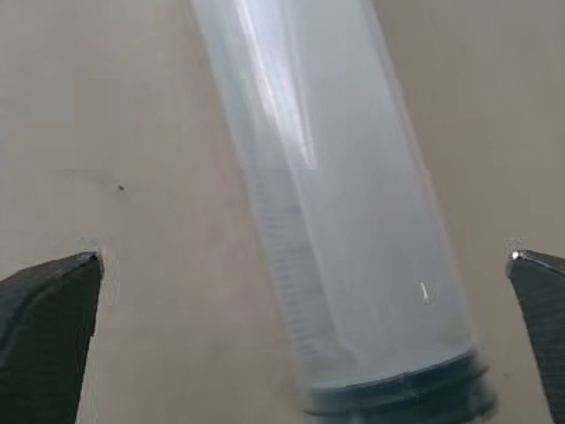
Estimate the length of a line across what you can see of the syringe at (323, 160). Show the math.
Actual size: about 4.3 cm
Opposite edges: (246, 182), (413, 135)
Size in pixels = sqrt((413 - 246)^2 + (182 - 135)^2) = 173 px
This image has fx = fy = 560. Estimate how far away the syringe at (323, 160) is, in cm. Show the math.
Depth = focal length * actual size / size in pixels = 560 * 4.3 / 173 = 13.9 cm
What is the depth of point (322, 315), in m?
0.129
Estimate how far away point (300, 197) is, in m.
0.135
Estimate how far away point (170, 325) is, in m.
0.122
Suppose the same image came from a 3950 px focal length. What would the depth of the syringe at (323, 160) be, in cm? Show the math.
Depth = focal length * actual size / size in pixels = 3950 * 4.3 / 173 = 98.2 cm
